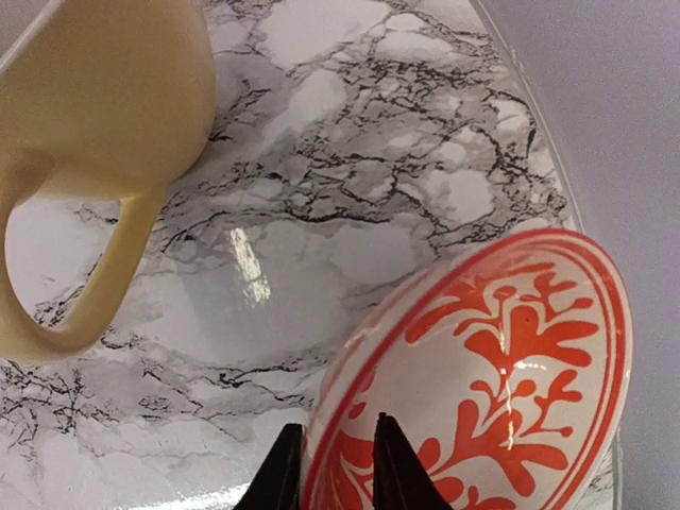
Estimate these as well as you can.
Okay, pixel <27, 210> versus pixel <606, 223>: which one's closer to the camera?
pixel <27, 210>
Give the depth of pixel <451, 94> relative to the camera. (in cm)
~13.9 cm
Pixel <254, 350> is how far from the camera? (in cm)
~13.4 cm
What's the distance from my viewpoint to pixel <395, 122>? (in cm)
~13.8 cm
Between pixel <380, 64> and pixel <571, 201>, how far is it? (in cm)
~10.5 cm
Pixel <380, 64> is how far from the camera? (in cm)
~13.8 cm
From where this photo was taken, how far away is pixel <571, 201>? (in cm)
~14.3 cm
